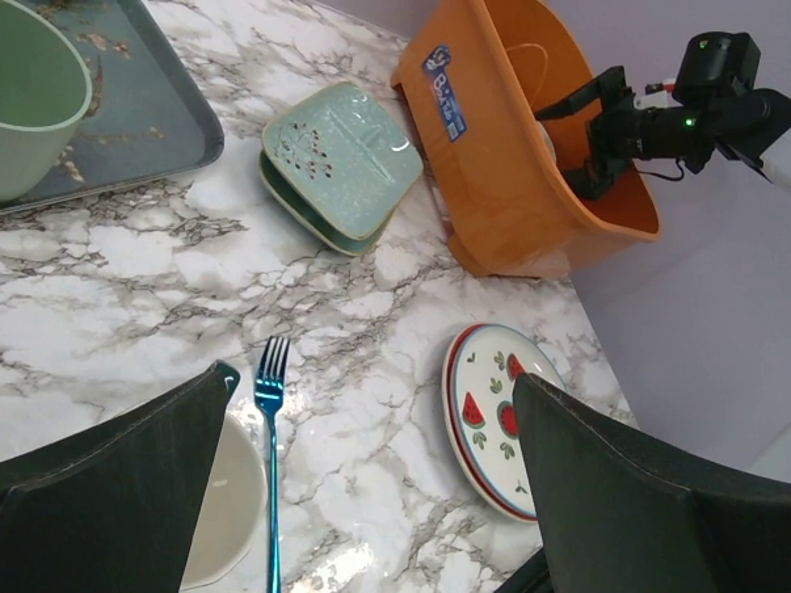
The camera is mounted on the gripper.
what's the forward distance to the watermelon-patterned dish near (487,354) from the fingertips along the approach axis
(Unit: m) Roughly is fine.
=> The watermelon-patterned dish is 0.25 m ahead.
How far should you strafe to line up with the plate near (339,147)? (Unit: m) Roughly is fine.
=> That's 0.05 m left.
How far forward is the plate near (339,147), measured from the fingertips along where the gripper points? (Unit: m) Roughly is fine.
=> It's 0.40 m.
Horizontal alignment with the watermelon-patterned dish requires moving which way, left or right?
=> Right, no doubt.
